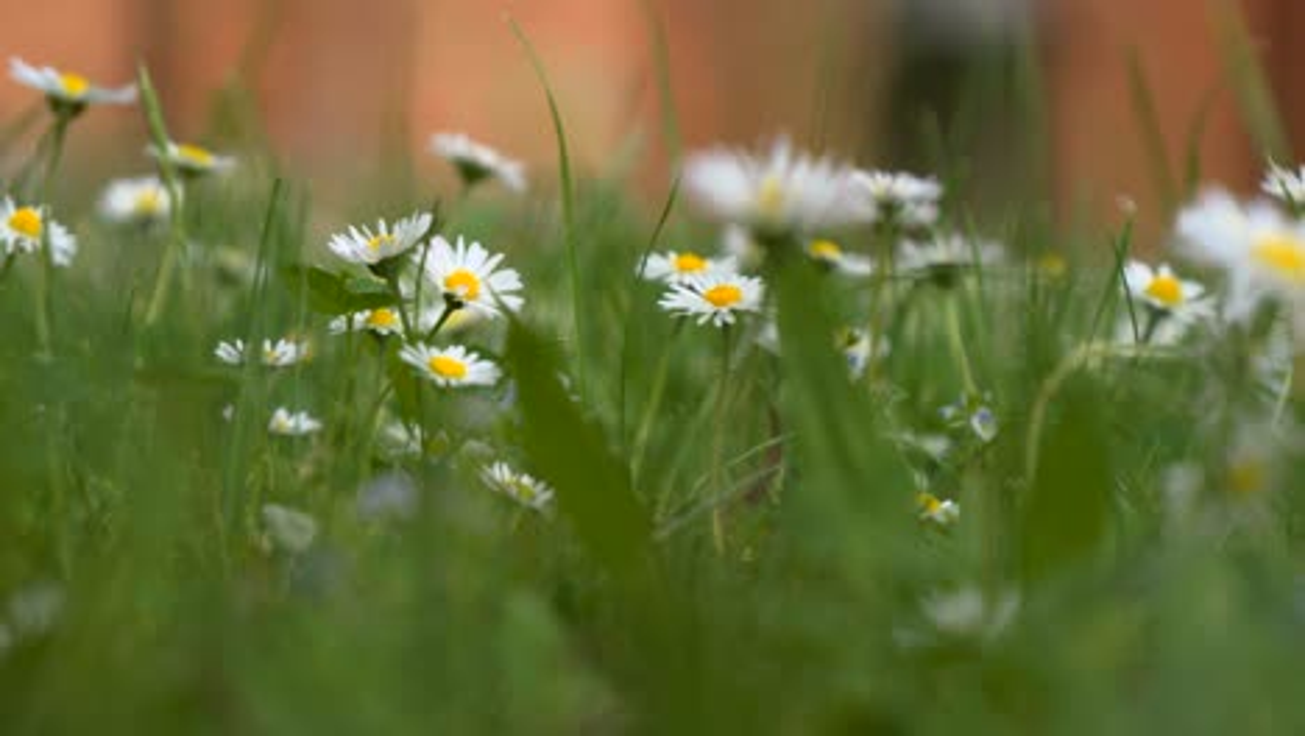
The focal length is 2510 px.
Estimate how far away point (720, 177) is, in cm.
31.2
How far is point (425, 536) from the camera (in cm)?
29.2
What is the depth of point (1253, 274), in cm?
30.5
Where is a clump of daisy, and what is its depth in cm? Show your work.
Pixel: (771, 190)
Edges: (684, 179), (863, 207)
Span in the image = √((863 - 684)² + (207 - 179)²) = 181 px
Physical span ≈ 2.3 cm
Depth = focal length × physical span / span in the image = 2510 × 2.3 / 181 = 31.9 cm
